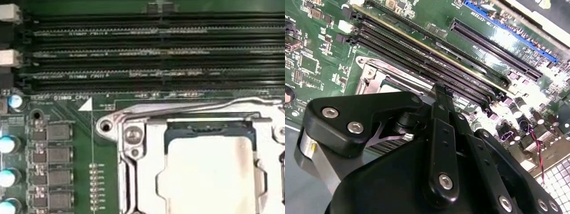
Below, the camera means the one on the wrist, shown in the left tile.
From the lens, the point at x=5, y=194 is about 17.7 cm away.
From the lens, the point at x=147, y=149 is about 17.7 cm away.
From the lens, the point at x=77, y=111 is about 18.4 cm away.
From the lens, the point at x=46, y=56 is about 18.2 cm away.
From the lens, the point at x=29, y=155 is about 18.0 cm away.
